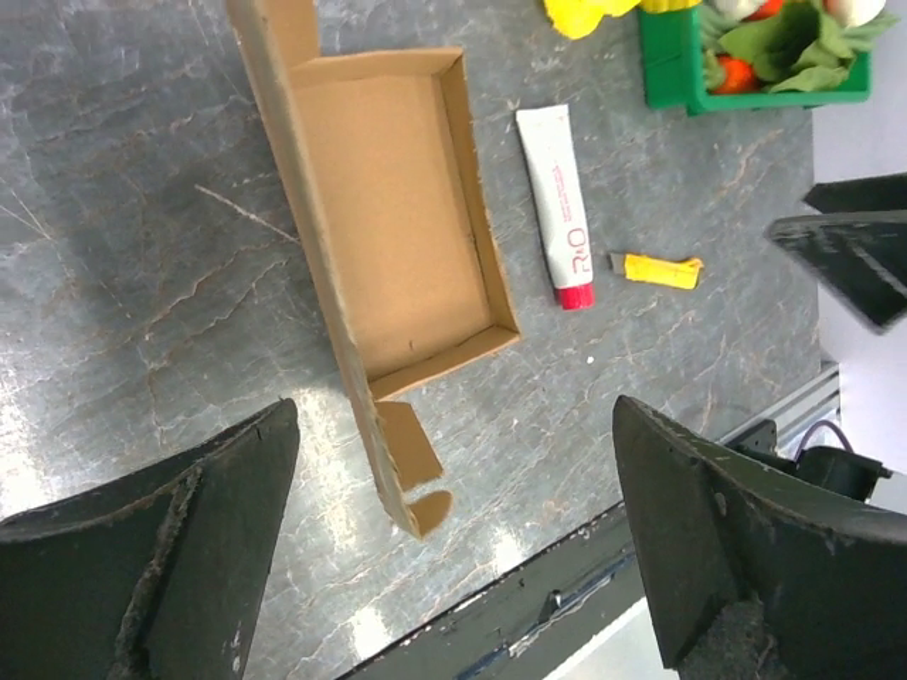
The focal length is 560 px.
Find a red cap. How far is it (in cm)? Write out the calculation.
Position in the image: (577, 296)
Edge pixels: (560, 301), (594, 293)
Size in pixels = sqrt((594 - 560)^2 + (301 - 293)^2) = 35 px
True size: about 2.9 cm
Depth = focal length * true size / size in pixels = 560 * 2.9 / 35 = 46.4 cm
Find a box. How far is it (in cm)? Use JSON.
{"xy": [370, 131], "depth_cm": 36.0}
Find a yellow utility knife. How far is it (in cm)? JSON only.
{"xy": [678, 275], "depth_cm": 54.6}
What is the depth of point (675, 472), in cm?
10.6
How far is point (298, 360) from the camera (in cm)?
34.6
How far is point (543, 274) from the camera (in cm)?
46.0
